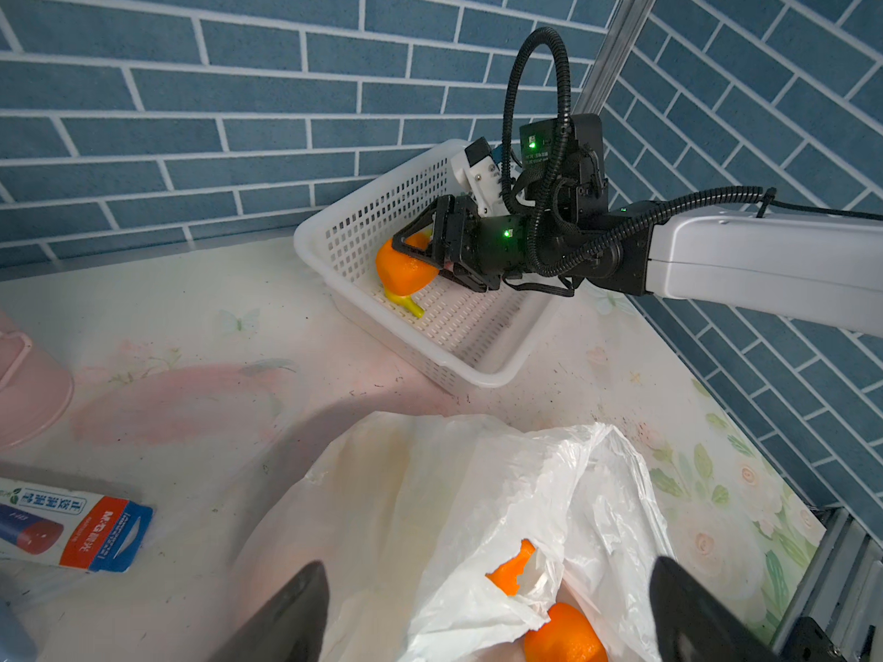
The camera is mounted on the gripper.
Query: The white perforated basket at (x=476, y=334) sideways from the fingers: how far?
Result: Left: 1.7 cm
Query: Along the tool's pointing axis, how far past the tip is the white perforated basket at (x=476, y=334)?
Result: 40.4 cm
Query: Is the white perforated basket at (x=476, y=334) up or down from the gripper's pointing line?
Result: Down
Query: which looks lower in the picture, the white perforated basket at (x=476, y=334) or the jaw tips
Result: The jaw tips
